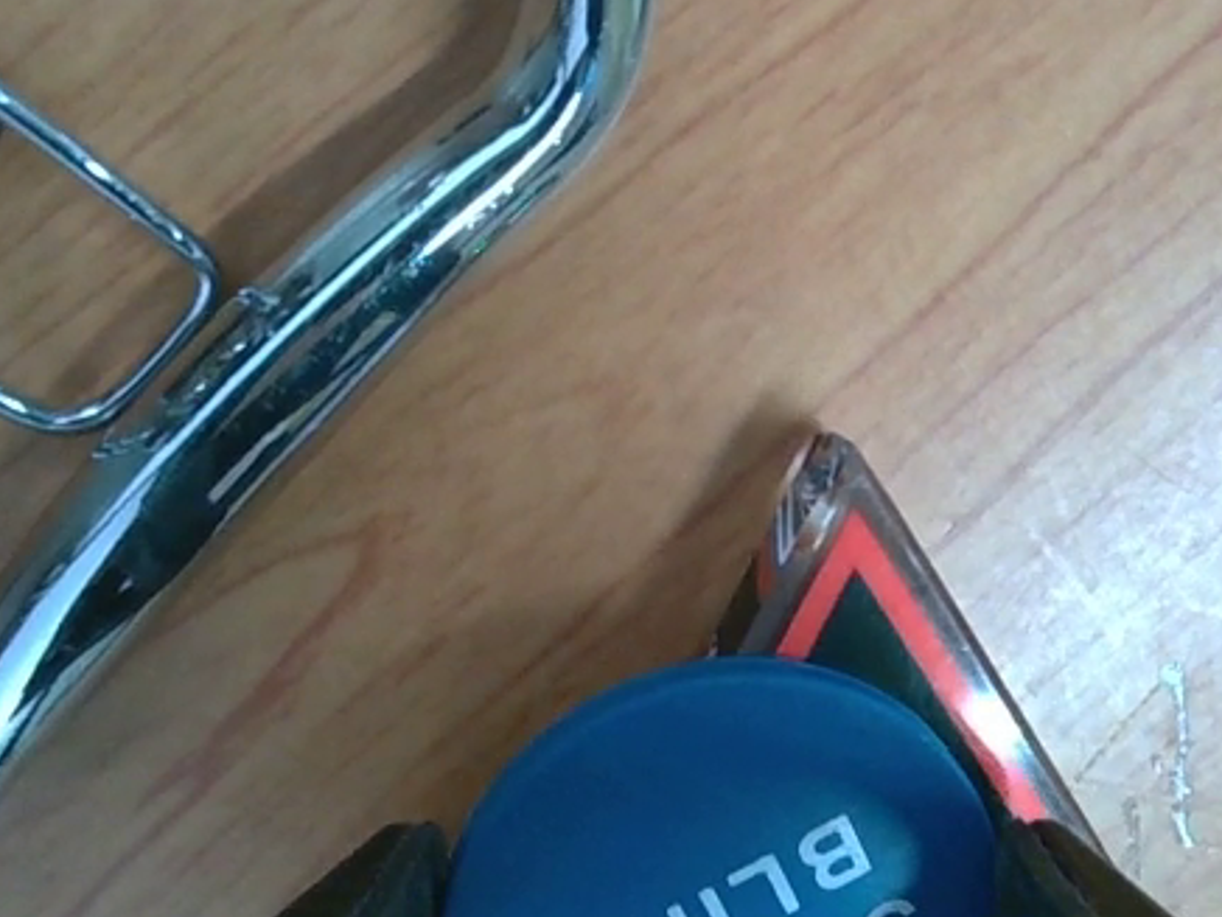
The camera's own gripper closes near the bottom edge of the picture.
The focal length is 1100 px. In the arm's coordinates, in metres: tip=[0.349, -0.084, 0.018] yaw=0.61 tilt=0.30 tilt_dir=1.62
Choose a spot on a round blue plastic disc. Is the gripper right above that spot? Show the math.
Round blue plastic disc: pixel (718, 909)
Where the gripper would land: (715, 892)
Gap right in the picture ~ -0.001 m
Gap up in the picture ~ 0.004 m
Picture right, in the arm's axes = (cos(yaw), sin(yaw)) = (cos(0.61), sin(0.61)) = (0.820, 0.573)
Picture up, in the arm's axes = (-sin(yaw), cos(yaw)) = (-0.573, 0.820)
Move = gap right * picture right + gap up * picture up = -0.001 * (0.820, 0.573) + 0.004 * (-0.573, 0.820) = (-0.003, 0.003) m
New position = tip + move = (0.349, -0.084) + (-0.003, 0.003) = (0.346, -0.081) m
Distance to move = sqrt((-0.003)**2 + 0.003**2) = 0.004 m
Lined up (within 0.02 m)? 0.004 < 0.02, so yes
